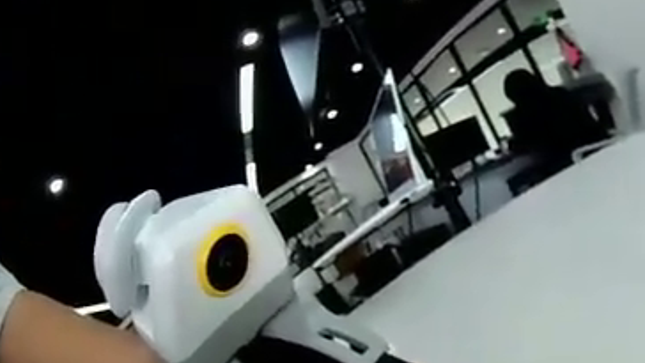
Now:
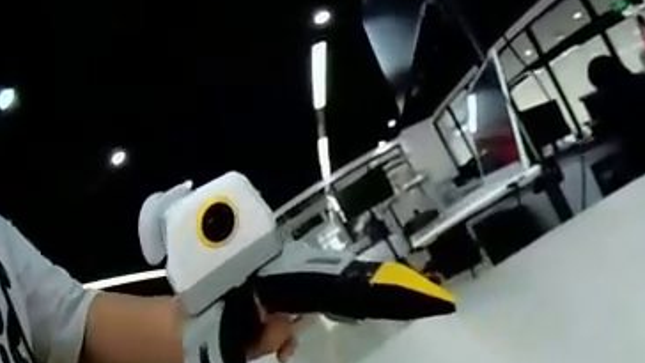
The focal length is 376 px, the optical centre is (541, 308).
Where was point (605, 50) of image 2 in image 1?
[525, 64]
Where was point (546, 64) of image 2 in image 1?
[469, 81]
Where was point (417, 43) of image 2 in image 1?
[317, 70]
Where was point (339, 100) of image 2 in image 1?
[263, 123]
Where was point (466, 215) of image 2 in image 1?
[363, 232]
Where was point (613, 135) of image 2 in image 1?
[531, 148]
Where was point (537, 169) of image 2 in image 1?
[430, 184]
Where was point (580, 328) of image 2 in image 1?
[445, 328]
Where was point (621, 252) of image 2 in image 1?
[498, 256]
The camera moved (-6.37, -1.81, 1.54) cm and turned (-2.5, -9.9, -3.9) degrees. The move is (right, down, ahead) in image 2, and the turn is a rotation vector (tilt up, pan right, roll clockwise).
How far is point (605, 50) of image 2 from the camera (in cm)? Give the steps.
In image 1: (525, 64)
Lens distortion: too large to triangulate
Depth ≈ 285.4 cm
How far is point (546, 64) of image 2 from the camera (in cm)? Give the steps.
In image 1: (469, 81)
Lens distortion: too large to triangulate
Depth ≈ 339.9 cm
